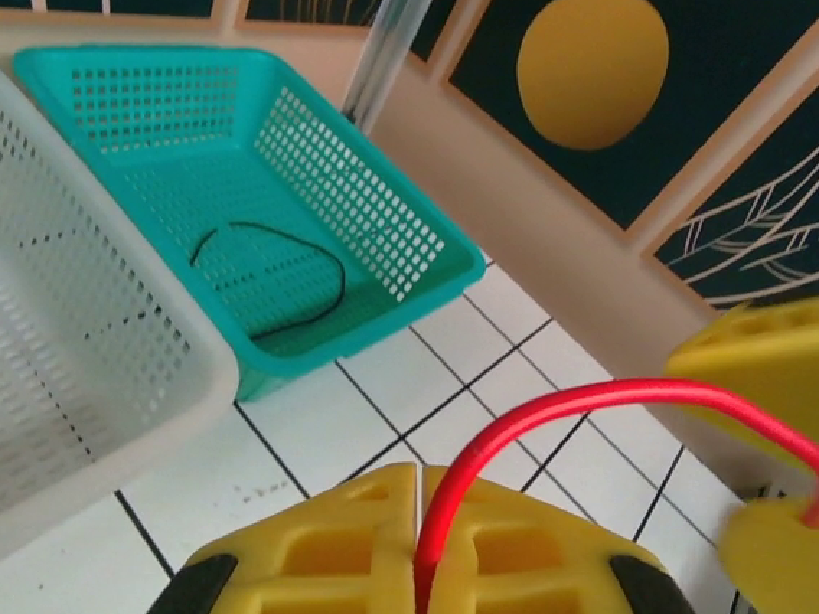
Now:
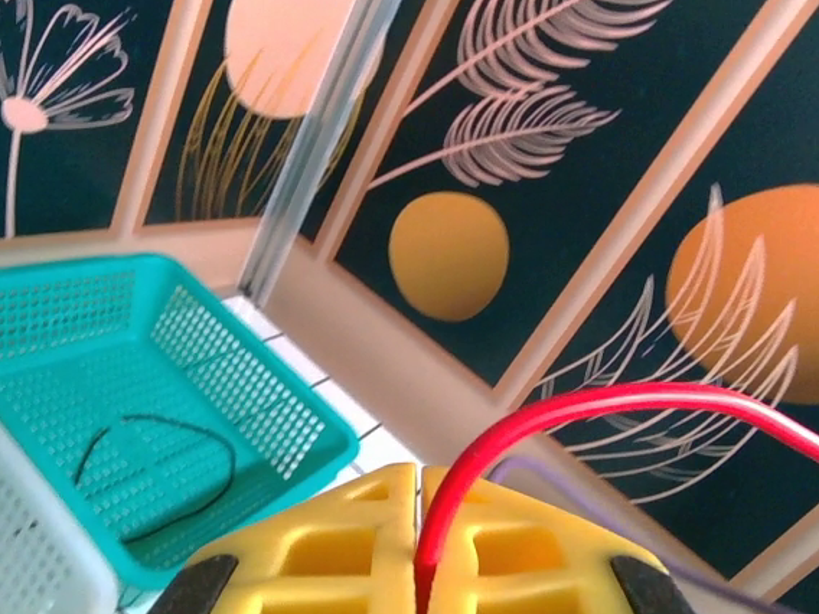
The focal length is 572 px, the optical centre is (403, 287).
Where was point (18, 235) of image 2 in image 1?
[114, 12]
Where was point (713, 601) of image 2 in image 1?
out of view
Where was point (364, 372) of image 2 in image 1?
[475, 209]
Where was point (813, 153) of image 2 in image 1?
out of view
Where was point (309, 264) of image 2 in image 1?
[420, 86]
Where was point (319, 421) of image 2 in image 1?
[438, 240]
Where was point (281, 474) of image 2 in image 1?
[394, 296]
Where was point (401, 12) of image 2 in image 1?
out of view
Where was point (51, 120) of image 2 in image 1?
out of view
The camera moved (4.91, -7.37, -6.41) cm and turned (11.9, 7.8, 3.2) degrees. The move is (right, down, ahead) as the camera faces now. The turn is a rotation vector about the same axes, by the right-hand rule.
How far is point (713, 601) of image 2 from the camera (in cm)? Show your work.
Same point in image 1: out of view, so can't triangulate
Depth ~ 67.1 cm
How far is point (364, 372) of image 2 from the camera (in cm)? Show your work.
Same point in image 1: (475, 209)
Lens distortion: small
Without the rotation = (475, 209) rotated by (-11.9, -7.8, -3.2) degrees = (395, 327)
Parallax in y = 327 - 372 = -45 px
Pixels from centre = 327 - 287 = 40 px
Depth = (focal length * move down - pixels from centre * move ahead) / parallax = (572 * (-7.37) - 40 * (-6.41)) / (-45) = (-4215.64 - (-256.4)) / (-45) = -3959.24 / (-45) = 88.0 cm
